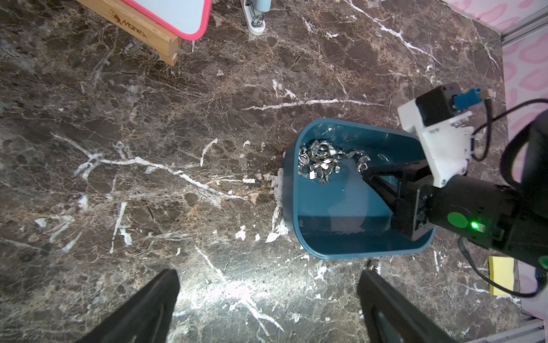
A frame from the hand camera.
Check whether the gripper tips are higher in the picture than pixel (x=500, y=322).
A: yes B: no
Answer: A
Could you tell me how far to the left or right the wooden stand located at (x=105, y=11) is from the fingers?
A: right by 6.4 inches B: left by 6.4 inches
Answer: B
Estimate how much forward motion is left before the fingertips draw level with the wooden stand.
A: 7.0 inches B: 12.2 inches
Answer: A
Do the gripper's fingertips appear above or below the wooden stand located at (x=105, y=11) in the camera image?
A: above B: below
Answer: B
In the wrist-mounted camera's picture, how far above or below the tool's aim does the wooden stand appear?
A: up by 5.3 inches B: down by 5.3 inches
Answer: A
